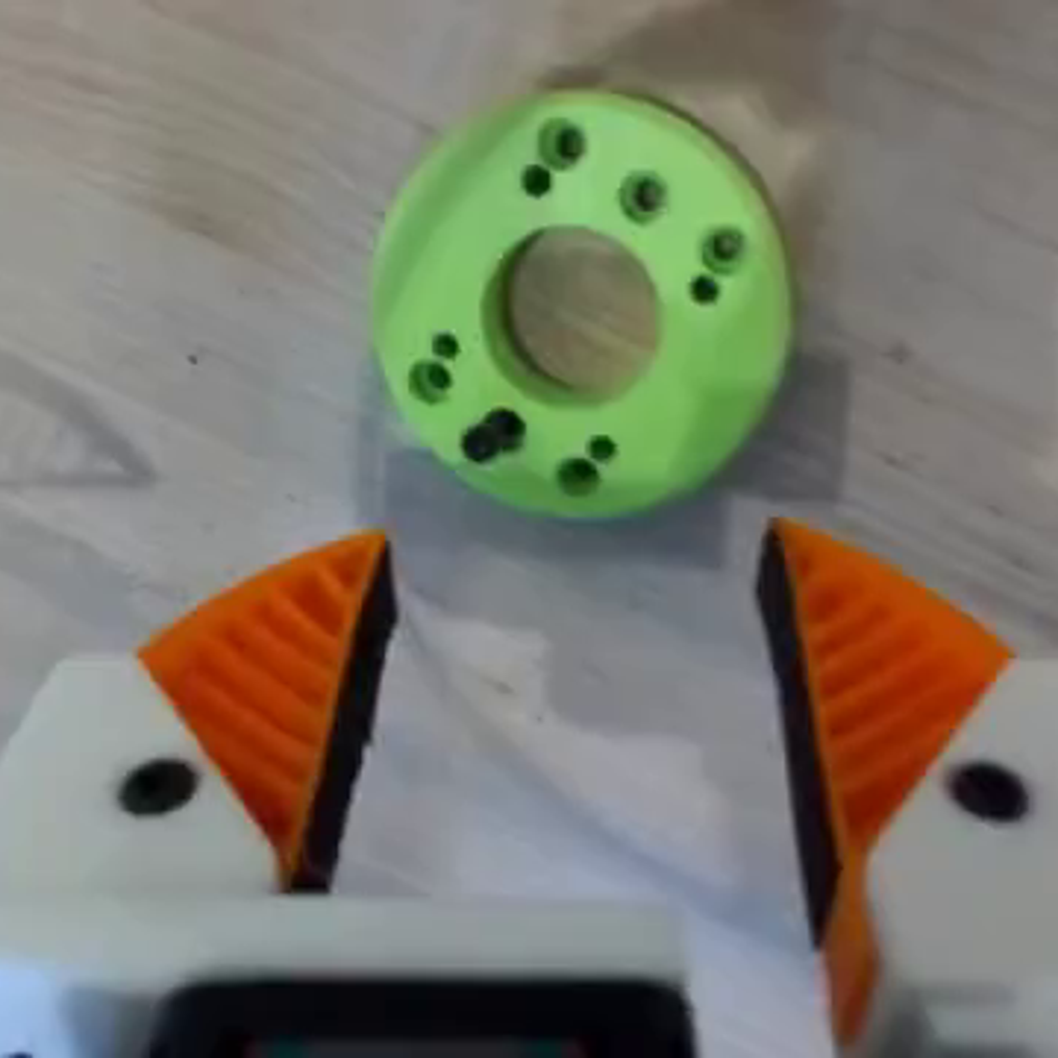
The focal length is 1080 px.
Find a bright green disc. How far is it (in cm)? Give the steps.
Pixel: (580, 160)
Edge pixels: (581, 92), (581, 515)
Span in pixels = 515 - 92 = 423 px
True span ~ 8.7 cm
Depth = focal length * true span / span in pixels = 1080 * 8.7 / 423 = 22.2 cm
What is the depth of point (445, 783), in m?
0.29
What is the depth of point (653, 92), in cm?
22.6
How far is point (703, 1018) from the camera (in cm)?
30.0
